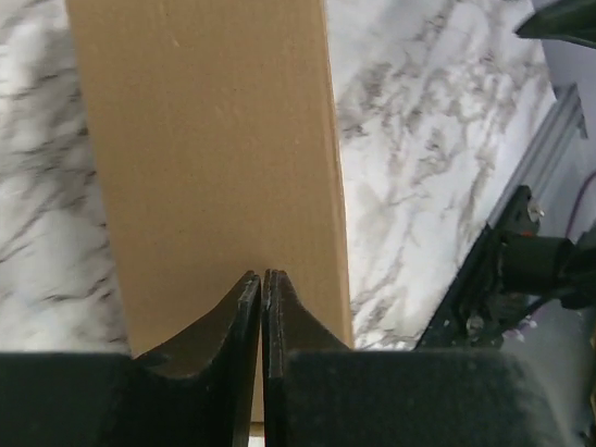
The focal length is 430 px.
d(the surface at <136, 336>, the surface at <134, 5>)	4.9in.
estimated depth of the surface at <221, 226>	6.3in.
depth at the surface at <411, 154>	14.3in.
